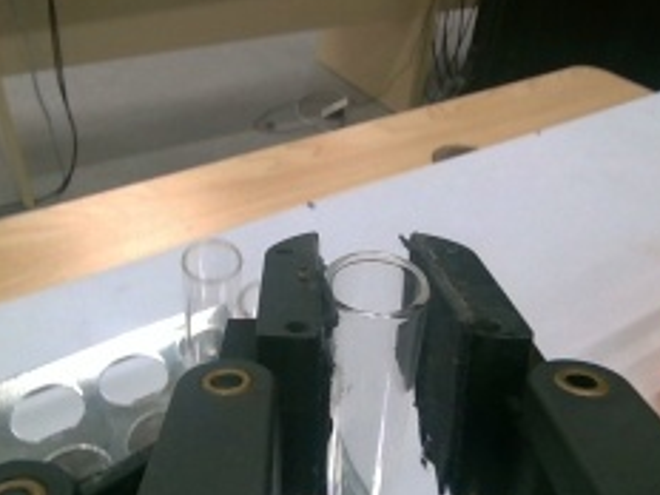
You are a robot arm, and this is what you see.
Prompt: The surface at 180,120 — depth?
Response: 1.89m.

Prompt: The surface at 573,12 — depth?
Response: 1.34m.

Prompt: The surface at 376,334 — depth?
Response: 0.09m.

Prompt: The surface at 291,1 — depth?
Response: 1.58m.

